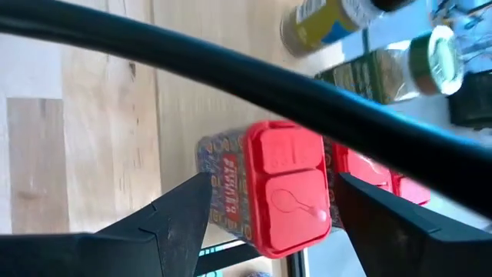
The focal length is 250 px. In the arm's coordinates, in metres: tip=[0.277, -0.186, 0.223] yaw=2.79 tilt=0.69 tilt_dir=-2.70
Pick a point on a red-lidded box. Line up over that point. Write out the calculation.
Red-lidded box: at (288, 185)
Spot straight below the gripper: (267, 181)
Offset right in the picture ~ 0.011 m
Offset up in the picture ~ -0.002 m
Picture right, in the arm's axes = (cos(yaw), sin(yaw)) = (cos(2.79), sin(2.79)) = (-0.939, 0.344)
Picture up, in the arm's axes = (-sin(yaw), cos(yaw)) = (-0.344, -0.939)
Move = offset right * picture right + offset up * picture up = 0.011 * (-0.939, 0.344) + (-0.002) * (-0.344, -0.939) = (-0.010, 0.006) m
Target = tip + move = (0.277, -0.186) + (-0.010, 0.006) = (0.267, -0.180) m
Distance to move = sqrt((-0.010)**2 + 0.006**2) = 0.012 m
Lined up before the move (within 0.02 m)? 0.012 < 0.02, so yes
